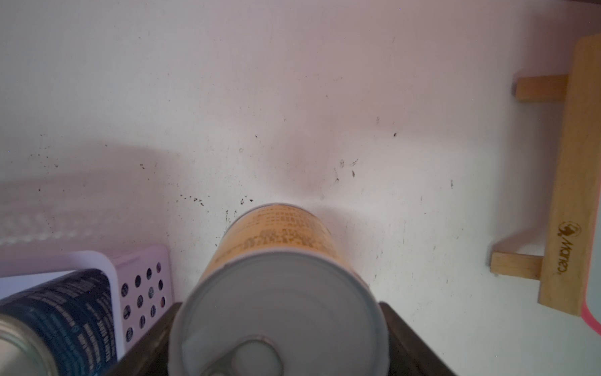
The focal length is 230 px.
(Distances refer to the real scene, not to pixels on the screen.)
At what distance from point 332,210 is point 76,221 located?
0.854ft

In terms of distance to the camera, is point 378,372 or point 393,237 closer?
point 378,372

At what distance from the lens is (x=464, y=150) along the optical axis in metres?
0.235

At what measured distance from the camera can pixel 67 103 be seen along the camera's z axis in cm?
21.4

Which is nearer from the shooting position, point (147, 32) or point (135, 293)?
point (135, 293)

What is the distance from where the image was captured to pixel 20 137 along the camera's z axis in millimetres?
211

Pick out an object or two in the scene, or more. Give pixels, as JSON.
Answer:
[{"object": "orange-label can", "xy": [276, 300]}, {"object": "wooden stand", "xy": [572, 182]}]

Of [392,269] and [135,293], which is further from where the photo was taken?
[392,269]

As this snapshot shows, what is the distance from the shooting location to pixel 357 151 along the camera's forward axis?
23.0 centimetres

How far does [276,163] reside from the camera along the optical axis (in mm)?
225

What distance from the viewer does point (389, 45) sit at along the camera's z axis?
9.17 inches

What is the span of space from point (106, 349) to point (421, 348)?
0.179 meters

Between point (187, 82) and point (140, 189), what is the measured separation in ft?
0.365

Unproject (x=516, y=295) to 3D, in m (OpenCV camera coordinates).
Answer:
(0.210, 0.097, 0.237)

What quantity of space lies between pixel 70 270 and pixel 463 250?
32.2 centimetres

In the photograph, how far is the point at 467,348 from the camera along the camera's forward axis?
0.235 meters

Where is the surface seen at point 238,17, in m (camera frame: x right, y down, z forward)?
(-0.064, -0.162, 0.225)

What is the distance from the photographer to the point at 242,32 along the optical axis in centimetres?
22.5
